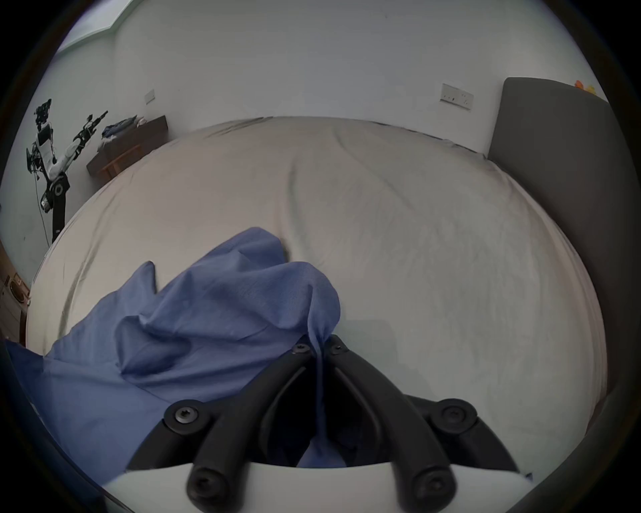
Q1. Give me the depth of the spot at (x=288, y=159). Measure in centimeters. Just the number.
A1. 35.8

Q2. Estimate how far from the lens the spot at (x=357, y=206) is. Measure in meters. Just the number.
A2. 0.235

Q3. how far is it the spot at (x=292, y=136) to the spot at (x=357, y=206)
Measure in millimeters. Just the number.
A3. 430

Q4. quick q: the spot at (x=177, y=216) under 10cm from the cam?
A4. no

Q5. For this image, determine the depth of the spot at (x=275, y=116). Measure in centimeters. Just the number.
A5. 87.3

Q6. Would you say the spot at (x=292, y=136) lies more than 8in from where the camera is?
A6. yes

